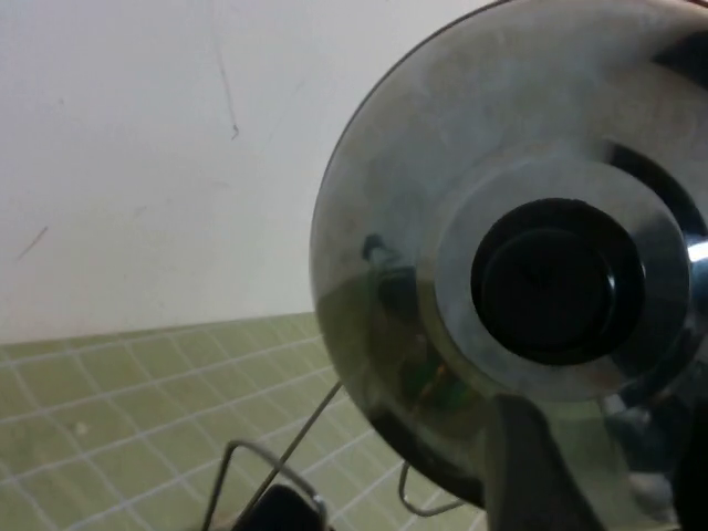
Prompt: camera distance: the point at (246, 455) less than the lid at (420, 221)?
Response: no

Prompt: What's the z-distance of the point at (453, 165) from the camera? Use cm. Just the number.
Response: 16

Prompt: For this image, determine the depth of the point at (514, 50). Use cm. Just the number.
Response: 15

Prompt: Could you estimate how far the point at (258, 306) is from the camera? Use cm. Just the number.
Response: 73

